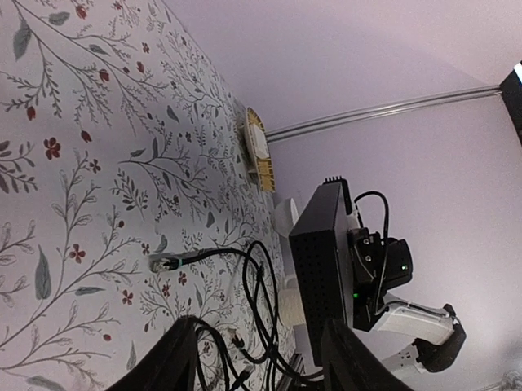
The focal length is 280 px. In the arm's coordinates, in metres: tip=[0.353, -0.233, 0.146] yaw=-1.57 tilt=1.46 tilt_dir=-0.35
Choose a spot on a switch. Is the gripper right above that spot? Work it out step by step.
Switch: at (320, 270)
Spot straight below the gripper: (46, 323)
Error right in the picture ~ 0.044 m
Error up in the picture ~ 0.044 m
Picture right, in the arm's axes = (cos(yaw), sin(yaw)) = (cos(-1.57), sin(-1.57)) = (0.001, -1.000)
Picture up, in the arm's axes = (-sin(yaw), cos(yaw)) = (1.000, 0.001)
Move = error right * picture right + error up * picture up = 0.044 * (0.001, -1.000) + 0.044 * (1.000, 0.001) = (0.044, -0.044) m
Target = tip + move = (0.353, -0.233) + (0.044, -0.044) = (0.397, -0.277) m
Distance to move = sqrt(0.044**2 + (-0.044)**2) = 0.062 m
Lined up (within 0.02 m)? 0.062 >= 0.02, so no
